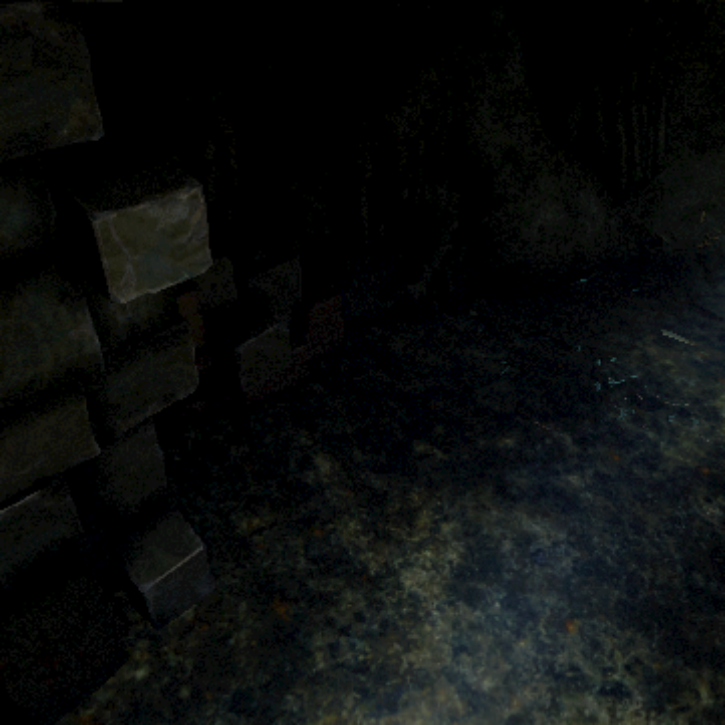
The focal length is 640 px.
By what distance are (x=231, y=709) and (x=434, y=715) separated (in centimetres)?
83

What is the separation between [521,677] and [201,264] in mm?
2209

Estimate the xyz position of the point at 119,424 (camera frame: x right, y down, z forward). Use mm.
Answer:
(-932, 236, 2620)

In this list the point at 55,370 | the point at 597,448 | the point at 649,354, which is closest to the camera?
the point at 55,370

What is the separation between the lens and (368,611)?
10.2ft

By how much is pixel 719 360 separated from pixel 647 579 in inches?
98.6

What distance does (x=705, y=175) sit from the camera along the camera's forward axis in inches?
266

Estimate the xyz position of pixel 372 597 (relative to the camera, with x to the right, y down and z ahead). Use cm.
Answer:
(6, 113, 319)

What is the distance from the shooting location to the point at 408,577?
3.27 metres

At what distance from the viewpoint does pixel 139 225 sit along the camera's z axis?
1948mm

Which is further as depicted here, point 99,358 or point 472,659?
point 472,659

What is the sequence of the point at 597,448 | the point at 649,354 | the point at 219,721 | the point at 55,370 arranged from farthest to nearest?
the point at 649,354 > the point at 597,448 > the point at 219,721 > the point at 55,370

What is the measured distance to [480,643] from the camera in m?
2.97

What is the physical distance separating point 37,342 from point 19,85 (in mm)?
792

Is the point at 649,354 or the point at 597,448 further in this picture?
the point at 649,354

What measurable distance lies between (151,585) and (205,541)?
0.48 m

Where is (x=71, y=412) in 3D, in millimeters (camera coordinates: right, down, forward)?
(-1007, 170, 2372)

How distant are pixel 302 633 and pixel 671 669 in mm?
1670

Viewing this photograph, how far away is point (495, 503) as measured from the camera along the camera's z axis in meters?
3.66

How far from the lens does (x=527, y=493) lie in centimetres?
372

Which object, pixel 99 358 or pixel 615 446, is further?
pixel 615 446

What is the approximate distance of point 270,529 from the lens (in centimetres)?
336

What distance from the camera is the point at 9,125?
1.72m
